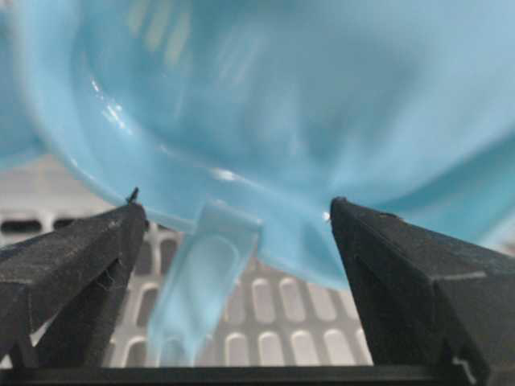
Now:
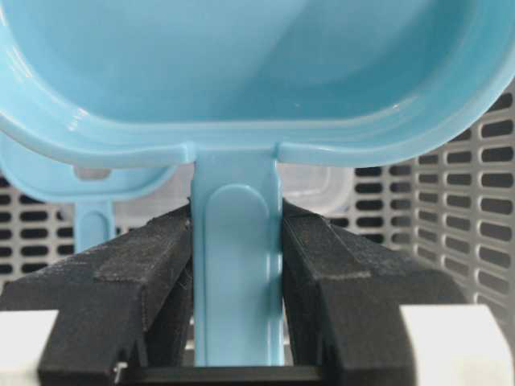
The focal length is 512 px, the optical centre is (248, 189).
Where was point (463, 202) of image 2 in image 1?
out of view
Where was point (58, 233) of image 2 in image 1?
out of view
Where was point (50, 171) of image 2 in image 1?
out of view
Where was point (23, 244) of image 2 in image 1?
out of view
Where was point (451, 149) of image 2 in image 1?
out of view
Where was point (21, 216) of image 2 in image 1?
out of view
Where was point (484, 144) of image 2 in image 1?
out of view
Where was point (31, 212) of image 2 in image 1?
out of view
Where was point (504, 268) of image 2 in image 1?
out of view
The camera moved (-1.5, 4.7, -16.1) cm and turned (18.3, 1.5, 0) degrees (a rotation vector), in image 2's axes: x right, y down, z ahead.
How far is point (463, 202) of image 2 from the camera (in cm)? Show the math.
Match in image 1: out of view, so can't triangulate
Depth by eye ~ 33.9 cm
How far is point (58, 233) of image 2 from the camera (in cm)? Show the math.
Match in image 1: out of view, so can't triangulate
Depth by eye ~ 41.4 cm
